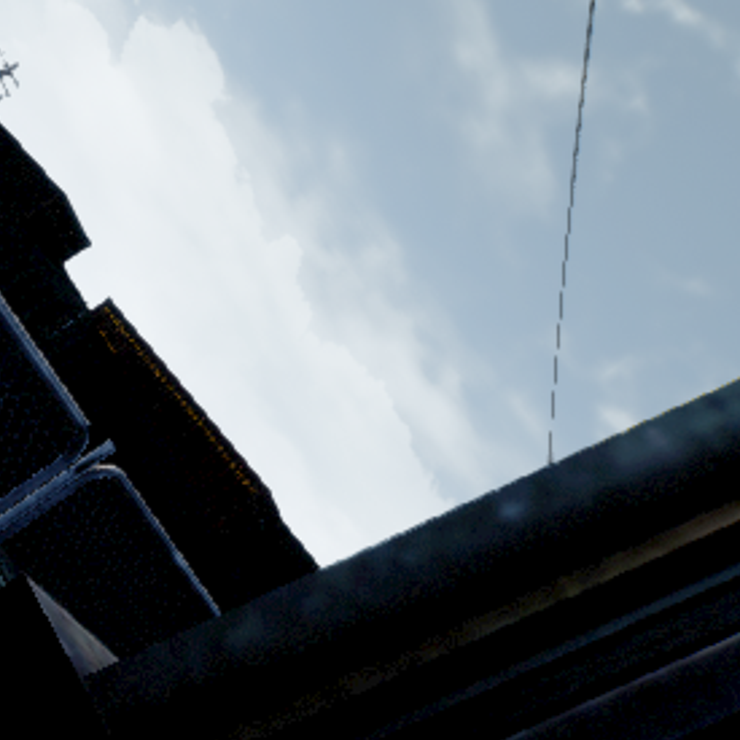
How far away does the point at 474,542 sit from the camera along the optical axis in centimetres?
83

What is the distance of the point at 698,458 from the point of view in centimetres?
86

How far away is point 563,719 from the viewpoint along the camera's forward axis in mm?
984

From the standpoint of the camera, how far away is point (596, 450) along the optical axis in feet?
2.88

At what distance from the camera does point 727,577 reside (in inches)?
32.6

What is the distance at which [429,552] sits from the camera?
0.83 metres

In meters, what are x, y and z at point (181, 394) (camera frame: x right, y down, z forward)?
(-7.50, 0.92, 32.63)

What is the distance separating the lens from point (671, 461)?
864 mm

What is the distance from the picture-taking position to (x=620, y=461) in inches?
34.2

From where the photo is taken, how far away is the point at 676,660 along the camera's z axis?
1.01 metres

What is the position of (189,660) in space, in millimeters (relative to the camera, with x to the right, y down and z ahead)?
(-173, 270, 785)

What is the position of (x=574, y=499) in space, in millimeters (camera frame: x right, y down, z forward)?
(177, 118, 850)
